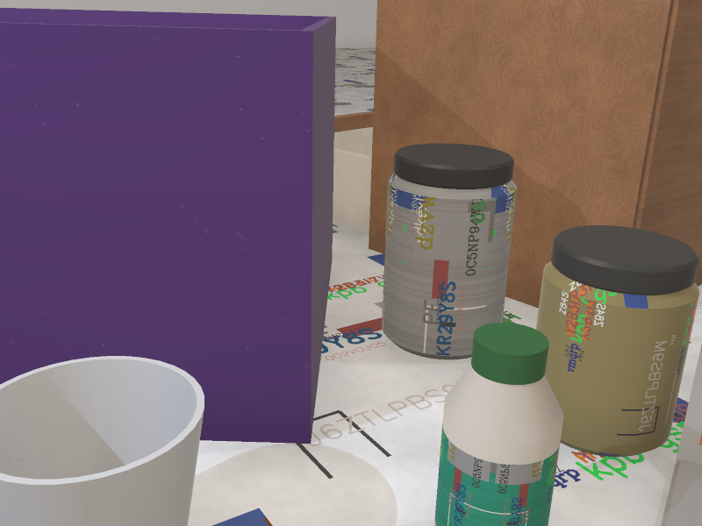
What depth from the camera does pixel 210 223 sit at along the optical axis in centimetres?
35.6

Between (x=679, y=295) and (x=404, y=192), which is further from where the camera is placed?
(x=404, y=192)

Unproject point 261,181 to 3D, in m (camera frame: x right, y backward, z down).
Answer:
(-0.043, -0.348, -0.040)

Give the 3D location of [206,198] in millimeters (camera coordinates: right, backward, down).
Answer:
(-71, -351, -32)

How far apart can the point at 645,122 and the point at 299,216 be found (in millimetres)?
274

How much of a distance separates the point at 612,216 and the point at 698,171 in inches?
3.99

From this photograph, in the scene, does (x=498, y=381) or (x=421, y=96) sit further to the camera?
(x=421, y=96)

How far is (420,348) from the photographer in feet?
1.615

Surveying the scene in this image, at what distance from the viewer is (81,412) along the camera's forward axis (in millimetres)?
318

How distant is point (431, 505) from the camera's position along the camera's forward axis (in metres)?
0.353

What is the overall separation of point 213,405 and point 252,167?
0.136m

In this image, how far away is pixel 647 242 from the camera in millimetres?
393

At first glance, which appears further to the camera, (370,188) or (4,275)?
(370,188)

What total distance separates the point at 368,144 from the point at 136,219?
0.553m

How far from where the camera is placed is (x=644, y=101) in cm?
48.6

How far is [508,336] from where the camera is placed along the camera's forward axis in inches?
11.46

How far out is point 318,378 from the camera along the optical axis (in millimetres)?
466
